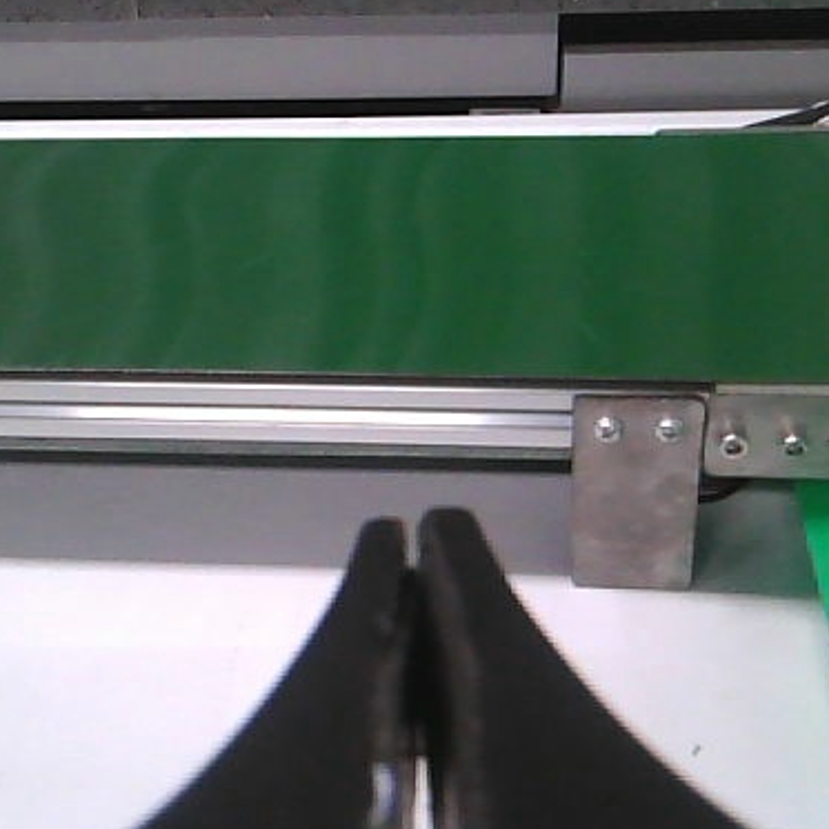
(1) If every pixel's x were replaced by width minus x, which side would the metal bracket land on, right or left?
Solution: left
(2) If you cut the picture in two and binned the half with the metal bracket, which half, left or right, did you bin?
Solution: right
